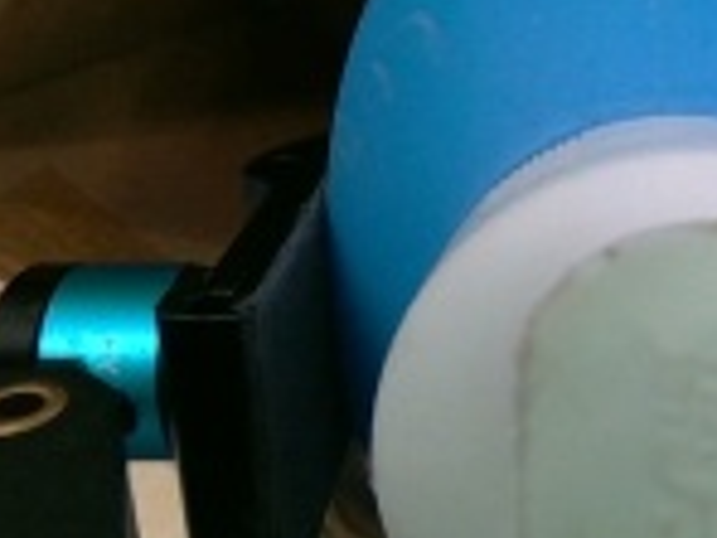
Q: How far from the spot at [569, 496] is the spot at [641, 506]? Answer in cm. Number only.
A: 0.4
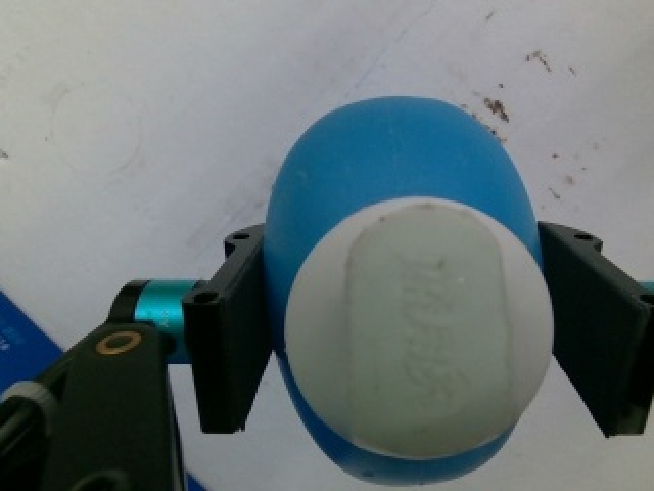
Q: How far from the spot at [99, 203] is the spot at [205, 453]? Answer in cm. Number only.
A: 15.3
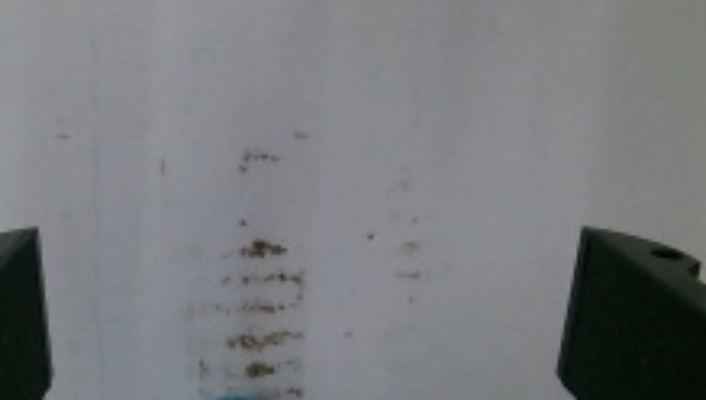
Q: How far from the spot at [59, 185] is the spot at [578, 40]? Answer in cm. Number only.
A: 19.5
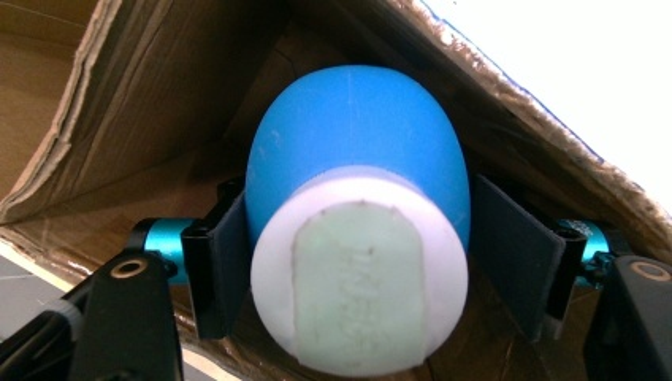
Q: How far from the spot at [341, 297] is the spot at [541, 21]? Answer in cm. Number only.
A: 23.6
